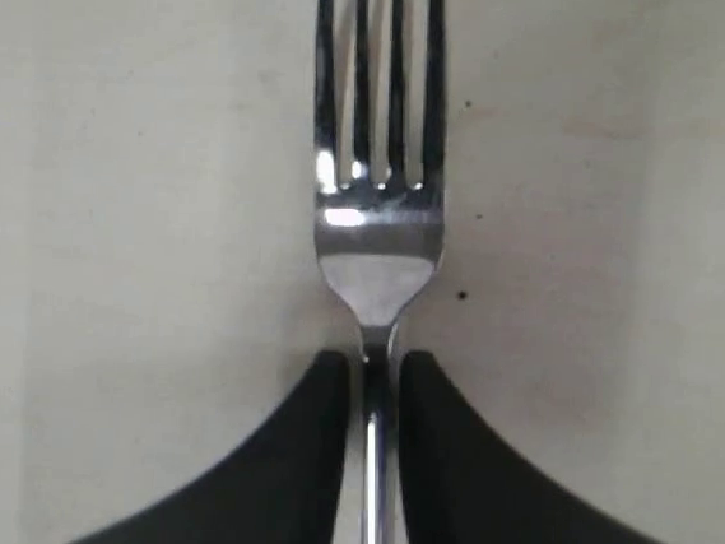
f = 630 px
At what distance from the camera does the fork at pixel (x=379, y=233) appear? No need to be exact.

Roughly 11 cm

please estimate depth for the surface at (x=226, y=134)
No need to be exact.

Roughly 12 cm

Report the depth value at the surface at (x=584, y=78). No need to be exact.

Roughly 12 cm

